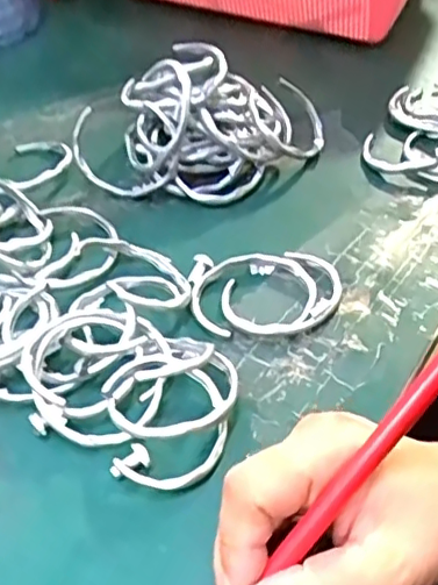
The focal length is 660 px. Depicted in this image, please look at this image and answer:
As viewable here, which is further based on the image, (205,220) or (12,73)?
(12,73)

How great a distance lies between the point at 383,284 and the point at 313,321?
5.4 centimetres

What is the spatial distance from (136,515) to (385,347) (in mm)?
151

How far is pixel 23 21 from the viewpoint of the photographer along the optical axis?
58.0 centimetres

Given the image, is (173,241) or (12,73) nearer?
(173,241)

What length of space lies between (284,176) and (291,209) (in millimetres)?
35

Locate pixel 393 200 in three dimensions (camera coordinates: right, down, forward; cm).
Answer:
(11.1, -5.8, 42.0)

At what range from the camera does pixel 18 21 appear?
577 mm

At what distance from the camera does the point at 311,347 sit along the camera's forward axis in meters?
0.343

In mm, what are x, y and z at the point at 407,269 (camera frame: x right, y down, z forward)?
(109, -13, 377)

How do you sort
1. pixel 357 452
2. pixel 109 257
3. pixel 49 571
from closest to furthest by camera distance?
1. pixel 357 452
2. pixel 49 571
3. pixel 109 257

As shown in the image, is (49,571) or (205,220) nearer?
(49,571)

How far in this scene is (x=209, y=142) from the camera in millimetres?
421

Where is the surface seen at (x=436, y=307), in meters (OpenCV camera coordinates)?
(0.120, 0.008, 0.357)

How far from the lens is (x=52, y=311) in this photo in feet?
1.171

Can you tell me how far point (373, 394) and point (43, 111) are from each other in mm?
324

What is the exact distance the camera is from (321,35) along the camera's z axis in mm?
551

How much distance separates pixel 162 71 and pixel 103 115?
8.0 centimetres

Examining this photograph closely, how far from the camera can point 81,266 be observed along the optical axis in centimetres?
38.4

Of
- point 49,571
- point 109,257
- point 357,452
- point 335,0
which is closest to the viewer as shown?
point 357,452

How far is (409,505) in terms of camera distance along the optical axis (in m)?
0.218

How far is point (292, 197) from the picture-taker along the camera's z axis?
427mm

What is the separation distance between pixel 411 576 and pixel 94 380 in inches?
7.29
